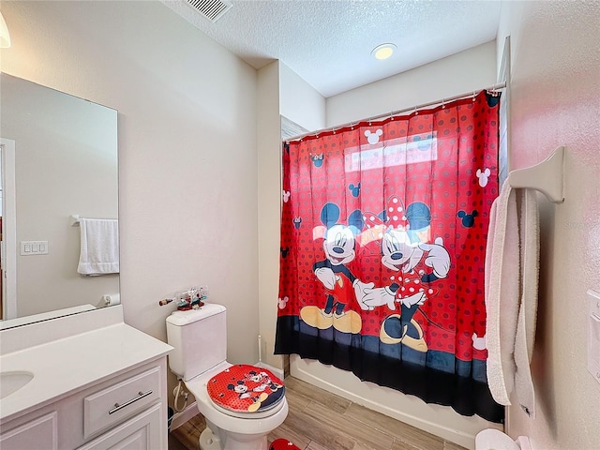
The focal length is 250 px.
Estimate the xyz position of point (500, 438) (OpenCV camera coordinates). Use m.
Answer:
(0.87, 0.92, 1.07)

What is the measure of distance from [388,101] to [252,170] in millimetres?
1434

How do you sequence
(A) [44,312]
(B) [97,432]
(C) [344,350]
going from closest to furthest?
(B) [97,432] < (A) [44,312] < (C) [344,350]

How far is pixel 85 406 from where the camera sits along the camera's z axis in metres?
0.88

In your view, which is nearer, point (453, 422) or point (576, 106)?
point (576, 106)

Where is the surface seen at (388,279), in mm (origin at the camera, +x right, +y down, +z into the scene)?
(596, 369, 1666)

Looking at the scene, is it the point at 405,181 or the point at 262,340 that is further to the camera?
the point at 262,340

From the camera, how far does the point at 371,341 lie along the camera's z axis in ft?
5.75

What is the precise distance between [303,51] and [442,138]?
1.31 meters

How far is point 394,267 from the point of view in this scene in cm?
164

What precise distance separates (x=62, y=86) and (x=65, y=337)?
124 cm

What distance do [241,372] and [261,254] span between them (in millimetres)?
1002

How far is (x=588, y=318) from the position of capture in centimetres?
44

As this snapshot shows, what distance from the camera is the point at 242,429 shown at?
1.17 metres

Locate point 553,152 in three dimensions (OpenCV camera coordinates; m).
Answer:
(0.59, -0.17, 0.58)

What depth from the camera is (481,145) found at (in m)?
1.39

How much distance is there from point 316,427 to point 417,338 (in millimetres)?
894

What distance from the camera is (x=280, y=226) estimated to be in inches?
84.2

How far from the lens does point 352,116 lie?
2.57 m

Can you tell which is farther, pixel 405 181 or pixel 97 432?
pixel 405 181

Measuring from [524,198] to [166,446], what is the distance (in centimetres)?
167

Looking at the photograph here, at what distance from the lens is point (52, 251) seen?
3.93 feet

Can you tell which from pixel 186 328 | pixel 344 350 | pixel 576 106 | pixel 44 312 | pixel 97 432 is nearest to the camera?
pixel 576 106
